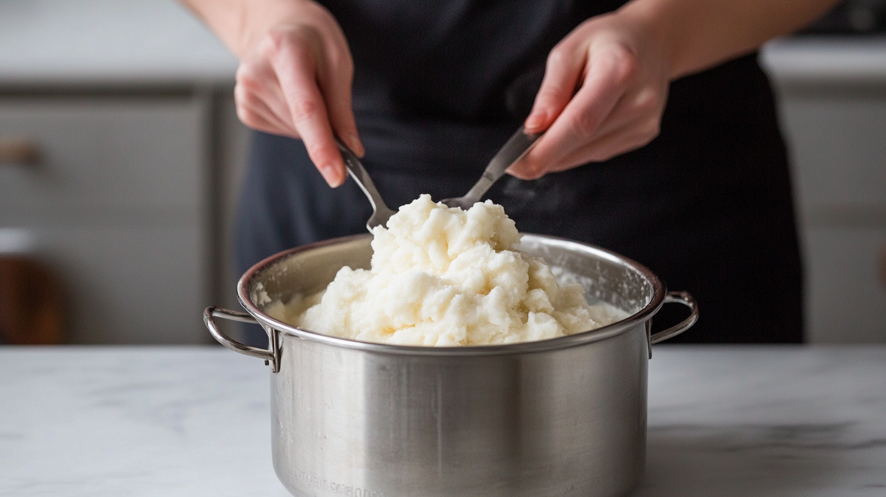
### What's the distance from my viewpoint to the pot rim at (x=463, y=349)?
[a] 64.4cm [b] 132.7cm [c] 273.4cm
[a]

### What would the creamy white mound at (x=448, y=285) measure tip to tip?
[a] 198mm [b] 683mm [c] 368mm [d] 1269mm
[a]

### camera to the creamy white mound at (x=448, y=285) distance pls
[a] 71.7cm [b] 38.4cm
[a]

